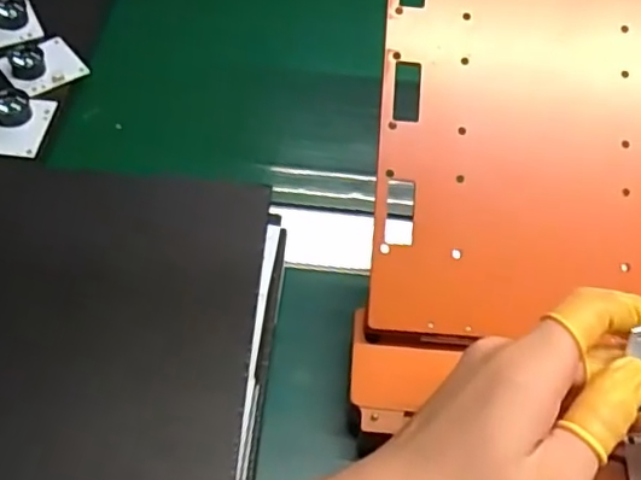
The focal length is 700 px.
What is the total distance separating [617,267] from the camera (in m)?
0.332

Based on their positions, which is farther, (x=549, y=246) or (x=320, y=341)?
(x=320, y=341)

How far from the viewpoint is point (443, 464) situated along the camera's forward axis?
0.240 m

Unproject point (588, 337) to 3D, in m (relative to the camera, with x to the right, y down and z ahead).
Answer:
(0.095, 0.034, 0.251)

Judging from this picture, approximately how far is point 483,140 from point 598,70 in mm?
69

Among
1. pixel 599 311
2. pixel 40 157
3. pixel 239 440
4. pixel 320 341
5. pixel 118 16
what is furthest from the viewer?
pixel 118 16

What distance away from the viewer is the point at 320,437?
1.165ft

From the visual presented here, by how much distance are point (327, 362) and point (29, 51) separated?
27.9 cm

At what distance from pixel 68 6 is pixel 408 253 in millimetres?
331

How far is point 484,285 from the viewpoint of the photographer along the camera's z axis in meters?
0.330

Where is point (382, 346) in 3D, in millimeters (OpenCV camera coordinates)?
(29, 51, 338)

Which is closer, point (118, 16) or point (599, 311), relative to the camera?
point (599, 311)

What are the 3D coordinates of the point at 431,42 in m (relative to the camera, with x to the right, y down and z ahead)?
(0.055, -0.098, 0.341)

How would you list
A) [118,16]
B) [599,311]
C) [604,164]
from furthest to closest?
[118,16] > [604,164] > [599,311]

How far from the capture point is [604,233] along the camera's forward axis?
334 mm

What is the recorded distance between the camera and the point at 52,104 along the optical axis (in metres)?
0.444

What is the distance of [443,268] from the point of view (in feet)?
1.081

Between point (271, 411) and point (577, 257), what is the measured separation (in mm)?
166

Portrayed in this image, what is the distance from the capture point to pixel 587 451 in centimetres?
24.6

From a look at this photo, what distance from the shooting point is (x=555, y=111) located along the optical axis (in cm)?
34.0

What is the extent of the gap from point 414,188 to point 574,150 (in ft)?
0.264

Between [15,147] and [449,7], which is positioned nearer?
[449,7]
